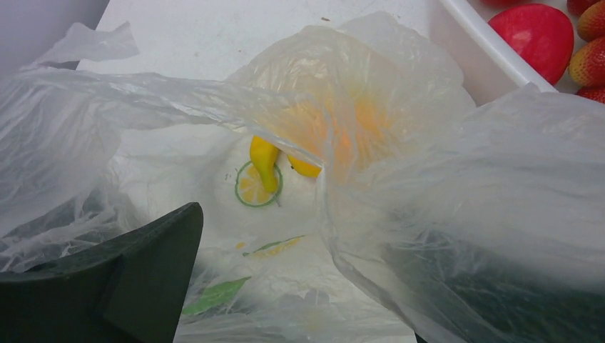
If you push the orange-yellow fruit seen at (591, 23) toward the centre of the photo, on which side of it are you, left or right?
Right
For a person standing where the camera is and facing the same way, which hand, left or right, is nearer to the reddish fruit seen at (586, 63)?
Right
